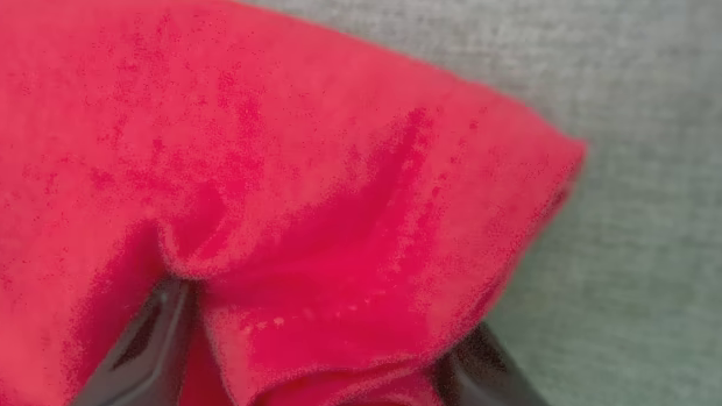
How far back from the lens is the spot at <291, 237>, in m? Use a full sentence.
The distance between the lens and the spot at <291, 237> is 0.093m.

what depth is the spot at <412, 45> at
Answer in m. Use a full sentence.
Seen from the camera, the spot at <412, 45> lies at a depth of 0.097m.

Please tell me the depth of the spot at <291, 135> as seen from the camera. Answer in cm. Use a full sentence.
The camera is separated from the spot at <291, 135> by 9.4cm.

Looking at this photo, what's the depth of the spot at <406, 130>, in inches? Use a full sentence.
The distance from the camera to the spot at <406, 130> is 3.5in.

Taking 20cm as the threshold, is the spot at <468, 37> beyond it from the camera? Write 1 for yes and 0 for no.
0

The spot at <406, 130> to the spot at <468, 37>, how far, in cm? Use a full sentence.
From the spot at <406, 130> to the spot at <468, 37> it is 1.9cm.

